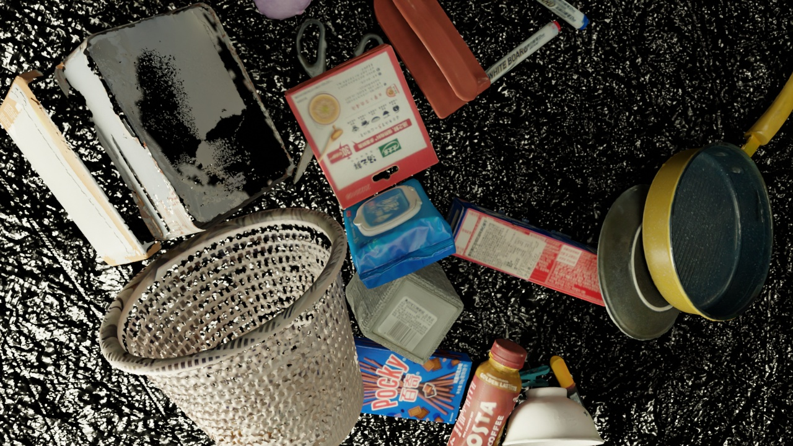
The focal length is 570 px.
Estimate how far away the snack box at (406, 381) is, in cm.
67.2
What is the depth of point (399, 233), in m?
0.533
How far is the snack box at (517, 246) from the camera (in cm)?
64.3
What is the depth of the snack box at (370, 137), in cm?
57.5
